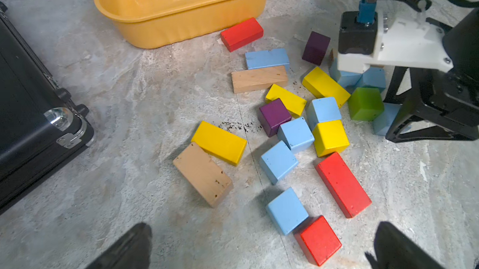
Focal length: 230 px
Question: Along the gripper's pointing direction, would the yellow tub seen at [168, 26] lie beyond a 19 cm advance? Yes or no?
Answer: Yes

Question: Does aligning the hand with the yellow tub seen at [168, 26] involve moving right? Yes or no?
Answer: No

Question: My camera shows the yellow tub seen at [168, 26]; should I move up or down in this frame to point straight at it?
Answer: Up

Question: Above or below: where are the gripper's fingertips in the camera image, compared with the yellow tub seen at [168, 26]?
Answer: Below

